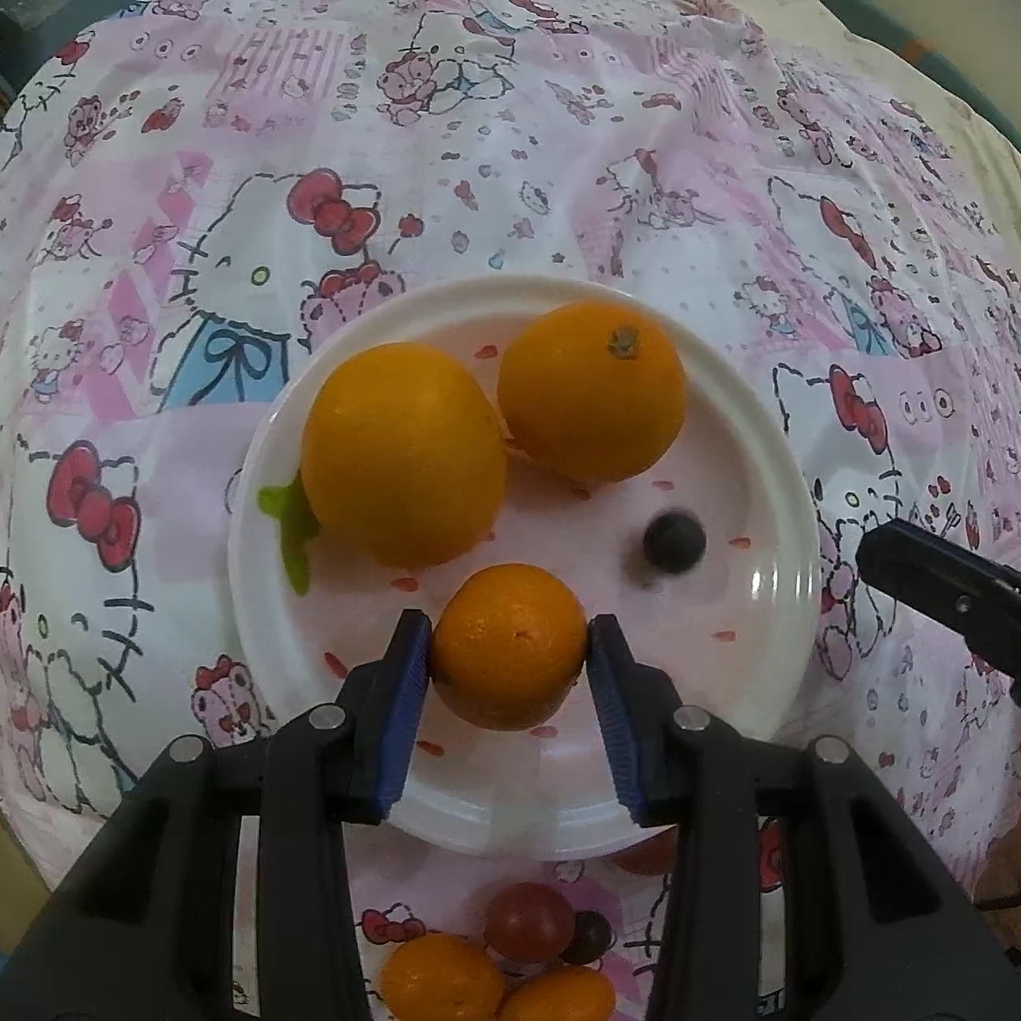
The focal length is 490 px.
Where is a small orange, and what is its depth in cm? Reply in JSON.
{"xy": [507, 643], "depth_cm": 10.3}
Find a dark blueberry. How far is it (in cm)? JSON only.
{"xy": [673, 539], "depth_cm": 16.9}
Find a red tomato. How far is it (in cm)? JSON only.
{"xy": [528, 920], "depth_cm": 11.3}
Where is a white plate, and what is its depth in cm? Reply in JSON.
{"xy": [777, 479], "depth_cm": 16.4}
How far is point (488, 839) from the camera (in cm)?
11.2
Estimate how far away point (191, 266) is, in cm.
15.7
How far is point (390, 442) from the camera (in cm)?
11.4
